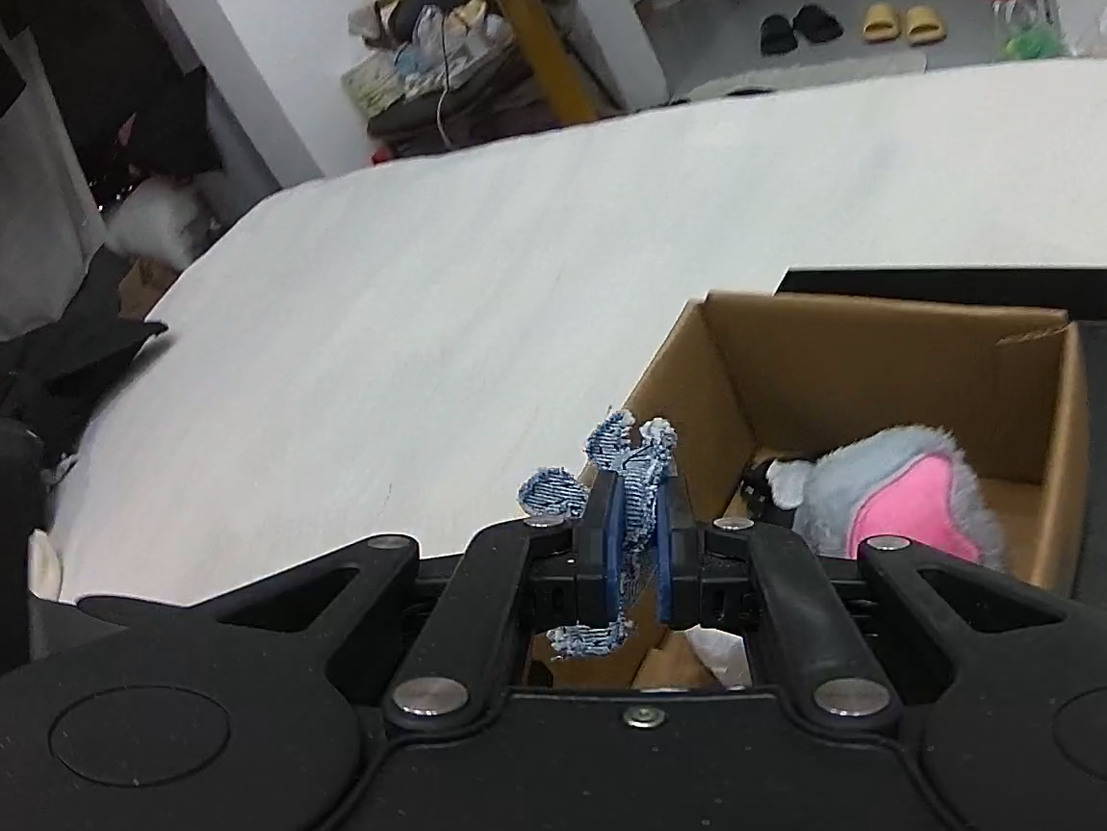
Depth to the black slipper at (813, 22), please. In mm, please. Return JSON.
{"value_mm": 1794}
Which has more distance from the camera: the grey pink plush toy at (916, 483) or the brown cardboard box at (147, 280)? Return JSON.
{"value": "brown cardboard box"}
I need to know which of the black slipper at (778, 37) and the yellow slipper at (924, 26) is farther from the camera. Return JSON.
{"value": "black slipper"}
